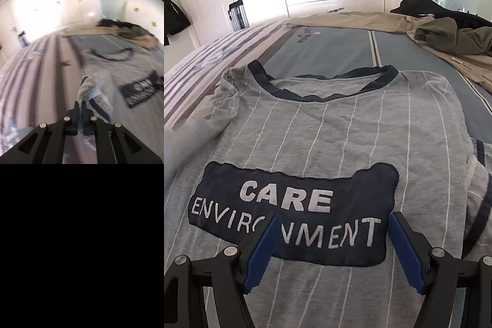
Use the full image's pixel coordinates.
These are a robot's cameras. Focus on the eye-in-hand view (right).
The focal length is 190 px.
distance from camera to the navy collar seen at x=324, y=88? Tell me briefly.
25.4 centimeters, roughly.

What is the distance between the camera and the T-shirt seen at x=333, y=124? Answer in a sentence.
It's 20.3 centimeters away.

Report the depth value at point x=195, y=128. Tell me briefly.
Around 20.2 centimeters.

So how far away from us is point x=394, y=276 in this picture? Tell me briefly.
10.6 centimeters from the camera.

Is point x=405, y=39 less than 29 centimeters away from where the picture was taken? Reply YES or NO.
NO

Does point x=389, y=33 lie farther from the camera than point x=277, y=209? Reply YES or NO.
YES

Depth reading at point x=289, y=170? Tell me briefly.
Estimated at 17.1 centimeters.

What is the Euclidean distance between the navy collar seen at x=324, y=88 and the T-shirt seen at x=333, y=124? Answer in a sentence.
The distance is about 8.4 centimeters.

